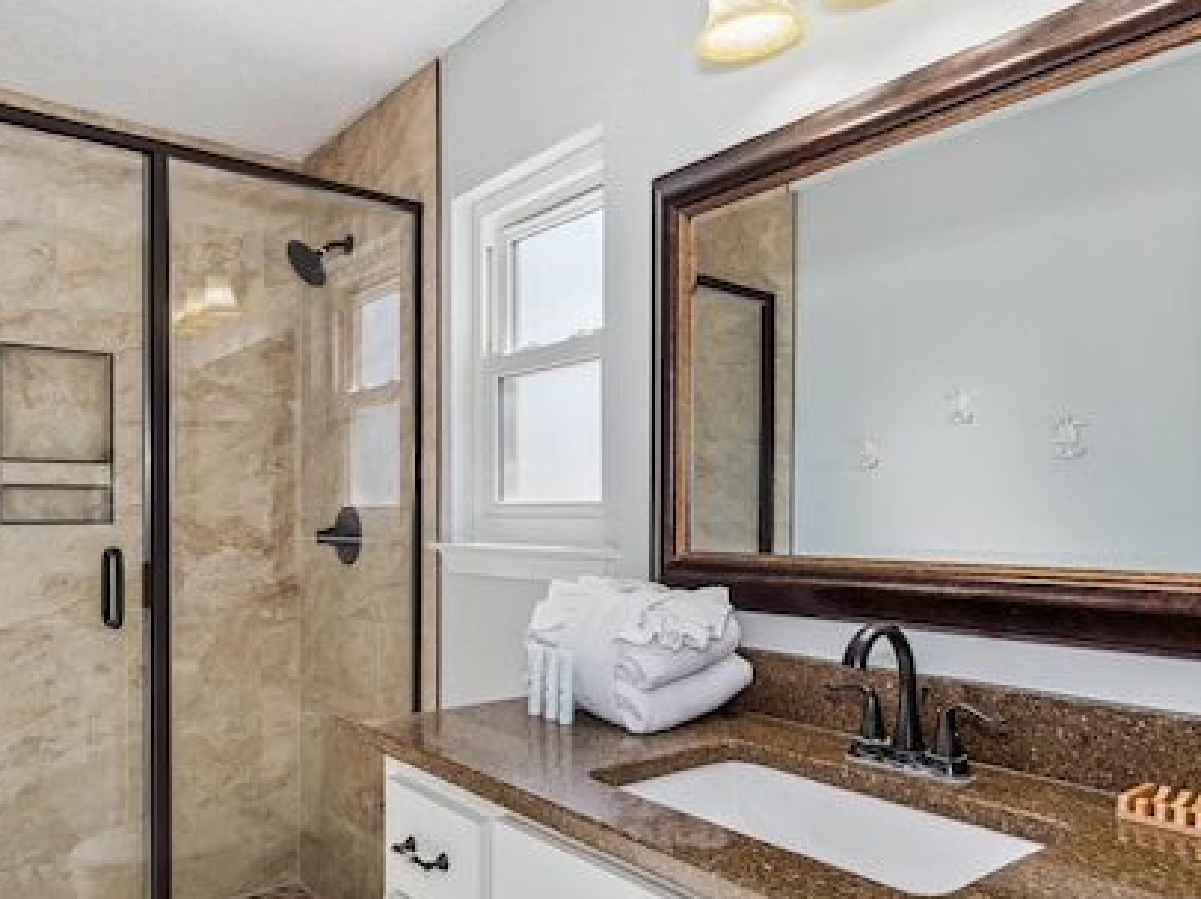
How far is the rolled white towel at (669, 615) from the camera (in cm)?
142.8
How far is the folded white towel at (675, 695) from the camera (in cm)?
141.6
